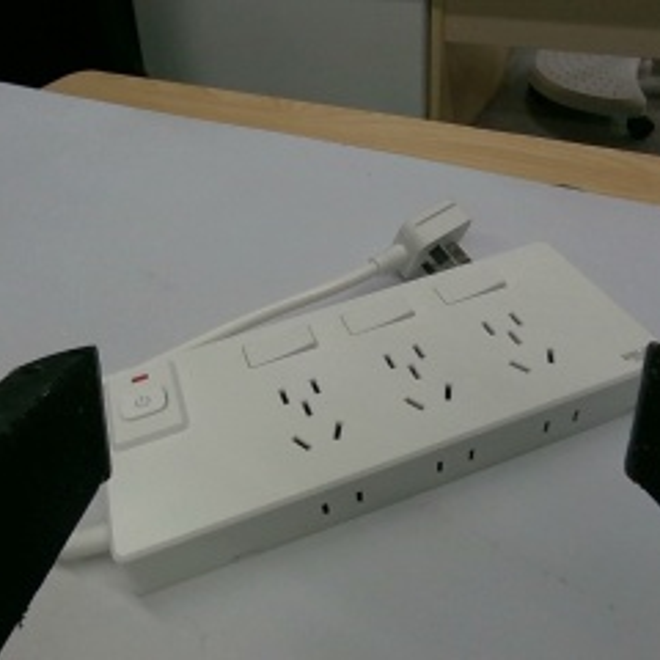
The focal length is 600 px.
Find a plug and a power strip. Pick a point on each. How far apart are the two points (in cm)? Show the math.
Plug: pixel (430, 232), depth ≈ 28.4 cm
Power strip: pixel (325, 413), depth ≈ 22.0 cm
Gap across the image ≈ 9.2 cm
Depth gap = 28.4 - 22.0 = 6.4 cm
Straight-line distance = √(gap across the image² + depth gap²) = √(9.2² + 6.4²) = 11.2 cm
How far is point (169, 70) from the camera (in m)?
1.641
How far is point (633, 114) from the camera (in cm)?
157.3
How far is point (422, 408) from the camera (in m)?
0.218
